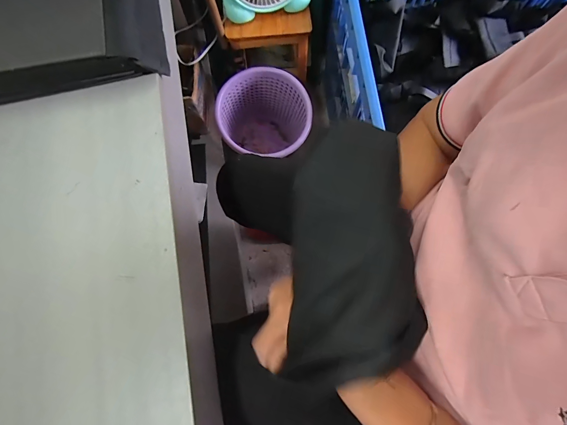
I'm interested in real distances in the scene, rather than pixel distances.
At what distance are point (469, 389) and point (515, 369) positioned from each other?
0.150 feet

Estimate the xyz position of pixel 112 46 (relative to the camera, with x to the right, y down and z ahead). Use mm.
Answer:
(-209, -203, 387)

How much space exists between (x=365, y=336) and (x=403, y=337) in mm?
29

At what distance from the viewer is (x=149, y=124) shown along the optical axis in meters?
0.412

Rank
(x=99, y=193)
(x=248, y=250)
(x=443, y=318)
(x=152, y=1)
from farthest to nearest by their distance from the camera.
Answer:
(x=248, y=250)
(x=152, y=1)
(x=99, y=193)
(x=443, y=318)

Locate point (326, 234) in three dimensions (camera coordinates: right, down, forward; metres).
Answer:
(0.033, 0.017, 0.244)

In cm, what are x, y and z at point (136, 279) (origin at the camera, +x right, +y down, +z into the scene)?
(-16.6, 7.6, 35.8)

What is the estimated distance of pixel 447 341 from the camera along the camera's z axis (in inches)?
10.63

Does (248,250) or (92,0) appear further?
(248,250)

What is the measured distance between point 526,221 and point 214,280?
73.8 cm

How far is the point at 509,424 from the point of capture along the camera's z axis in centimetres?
21.4

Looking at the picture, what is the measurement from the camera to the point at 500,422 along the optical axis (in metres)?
0.221

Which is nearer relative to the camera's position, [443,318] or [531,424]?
[531,424]

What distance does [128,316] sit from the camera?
35.0 cm

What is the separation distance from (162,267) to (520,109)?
1.173ft

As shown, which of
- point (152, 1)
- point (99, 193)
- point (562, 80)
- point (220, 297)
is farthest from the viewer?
point (220, 297)

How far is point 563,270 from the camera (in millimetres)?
187

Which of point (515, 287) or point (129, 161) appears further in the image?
point (129, 161)

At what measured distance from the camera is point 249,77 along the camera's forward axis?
0.932m

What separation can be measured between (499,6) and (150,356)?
1.179 meters

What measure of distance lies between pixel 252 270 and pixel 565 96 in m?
0.965

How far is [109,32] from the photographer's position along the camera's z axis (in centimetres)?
39.0

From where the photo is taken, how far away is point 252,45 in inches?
32.85
